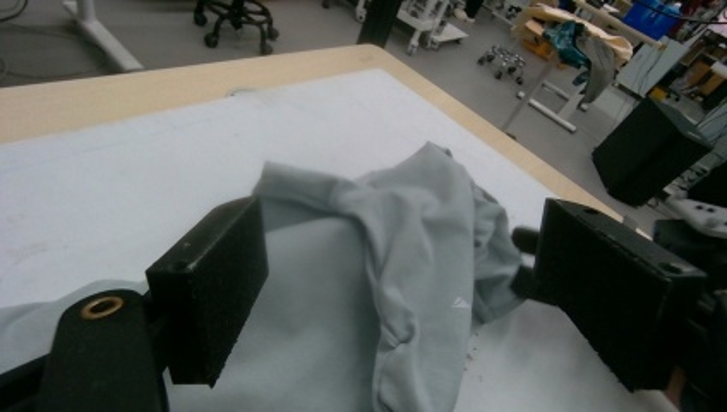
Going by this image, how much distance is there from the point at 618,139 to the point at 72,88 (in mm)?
2788

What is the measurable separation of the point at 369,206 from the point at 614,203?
2473 millimetres

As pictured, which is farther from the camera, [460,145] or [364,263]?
[460,145]

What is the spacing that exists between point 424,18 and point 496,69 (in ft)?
2.878

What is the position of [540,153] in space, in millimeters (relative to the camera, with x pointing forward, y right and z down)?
(2294, 1090, -332)

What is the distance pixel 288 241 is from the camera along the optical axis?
0.216 metres

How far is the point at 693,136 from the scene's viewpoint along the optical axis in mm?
1952

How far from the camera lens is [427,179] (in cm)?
27.2

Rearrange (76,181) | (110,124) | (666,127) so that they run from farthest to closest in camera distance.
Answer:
(666,127), (110,124), (76,181)

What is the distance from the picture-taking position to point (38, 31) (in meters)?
1.378

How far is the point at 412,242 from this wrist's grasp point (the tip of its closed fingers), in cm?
11.4

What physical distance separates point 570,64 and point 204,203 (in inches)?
50.05

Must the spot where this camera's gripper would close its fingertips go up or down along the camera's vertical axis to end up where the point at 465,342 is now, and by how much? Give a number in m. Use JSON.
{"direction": "down", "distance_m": 0.067}

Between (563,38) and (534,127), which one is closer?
(563,38)

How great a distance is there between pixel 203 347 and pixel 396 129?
40.5 cm

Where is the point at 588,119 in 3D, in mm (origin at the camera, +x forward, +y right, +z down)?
(3158, 1915, -751)

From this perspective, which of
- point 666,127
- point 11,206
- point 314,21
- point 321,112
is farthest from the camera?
point 314,21

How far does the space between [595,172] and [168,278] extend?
9.202ft

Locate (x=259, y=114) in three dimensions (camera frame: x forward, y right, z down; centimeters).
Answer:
(37.4, -10.5, -9.4)

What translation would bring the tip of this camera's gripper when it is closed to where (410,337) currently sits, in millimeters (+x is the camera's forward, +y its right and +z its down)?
(80, 14, 60)

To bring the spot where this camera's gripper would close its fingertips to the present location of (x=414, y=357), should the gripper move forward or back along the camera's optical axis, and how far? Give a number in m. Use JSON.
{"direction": "forward", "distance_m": 0.078}

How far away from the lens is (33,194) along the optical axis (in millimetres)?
231

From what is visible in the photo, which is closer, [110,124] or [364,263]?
[364,263]

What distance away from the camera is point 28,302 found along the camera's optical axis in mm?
190

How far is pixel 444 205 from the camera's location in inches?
9.87

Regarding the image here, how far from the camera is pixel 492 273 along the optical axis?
0.911 feet

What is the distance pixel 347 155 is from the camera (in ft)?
1.241
